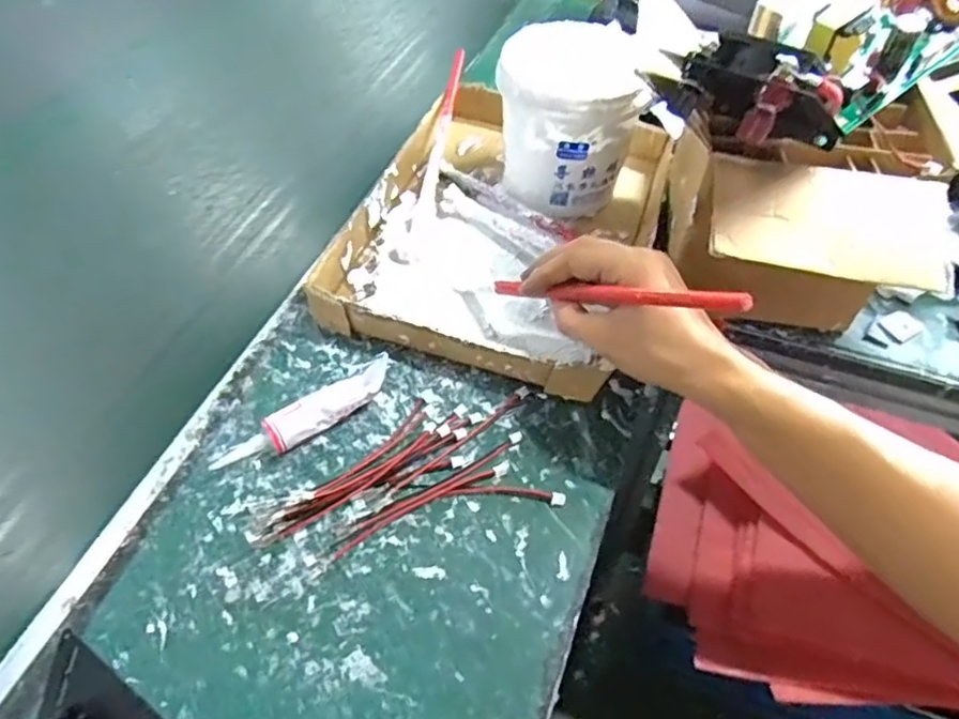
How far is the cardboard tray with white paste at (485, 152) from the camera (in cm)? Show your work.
Endpoints: (304, 283), (611, 371)
Physical span ~ 27.4 cm
Span in pixels = sqrt((611 - 304)**2 + (371 - 283)**2) = 319 px
Focal length ~ 650 px
Depth = focal length * physical span / span in pixels = 650 * 27.4 / 319 = 55.8 cm
